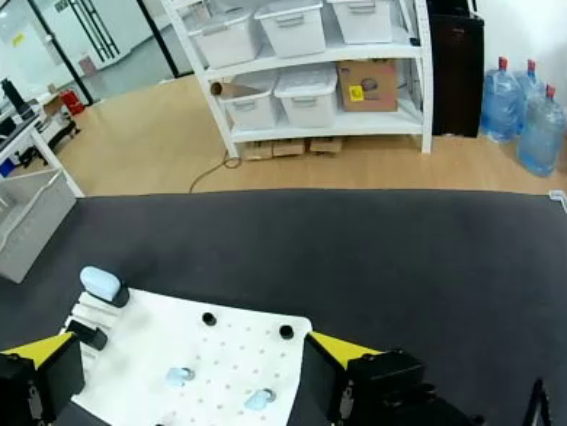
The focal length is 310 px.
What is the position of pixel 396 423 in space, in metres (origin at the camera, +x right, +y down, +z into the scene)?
(0.030, 0.046, 0.055)

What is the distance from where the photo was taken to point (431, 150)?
1.548 m

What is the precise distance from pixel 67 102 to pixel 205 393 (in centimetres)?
452.7

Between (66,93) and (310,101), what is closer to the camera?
(310,101)

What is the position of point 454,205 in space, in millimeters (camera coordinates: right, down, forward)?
(215, -12, 340)

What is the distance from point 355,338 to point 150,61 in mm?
3963

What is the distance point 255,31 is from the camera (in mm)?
1313

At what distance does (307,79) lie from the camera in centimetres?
151.4

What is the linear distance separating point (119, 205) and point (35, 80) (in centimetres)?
491.9

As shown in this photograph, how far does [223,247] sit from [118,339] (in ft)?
0.542

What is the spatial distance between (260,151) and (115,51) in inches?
114.93

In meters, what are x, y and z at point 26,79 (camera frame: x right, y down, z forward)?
(-3.824, -2.271, 3.245)

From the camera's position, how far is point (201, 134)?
7.087 ft

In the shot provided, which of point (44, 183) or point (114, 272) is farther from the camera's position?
point (44, 183)

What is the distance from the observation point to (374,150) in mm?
1635

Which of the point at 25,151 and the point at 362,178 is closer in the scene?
the point at 362,178

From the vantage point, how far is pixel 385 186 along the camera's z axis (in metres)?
1.436

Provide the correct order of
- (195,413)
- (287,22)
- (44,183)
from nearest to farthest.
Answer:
(195,413), (44,183), (287,22)

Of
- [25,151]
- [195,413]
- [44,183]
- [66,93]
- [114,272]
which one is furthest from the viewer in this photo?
[66,93]

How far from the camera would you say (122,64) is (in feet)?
10.773

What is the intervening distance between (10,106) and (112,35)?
5.467 feet

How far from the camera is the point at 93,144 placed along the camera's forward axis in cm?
260.7

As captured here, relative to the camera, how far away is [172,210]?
43.5 centimetres
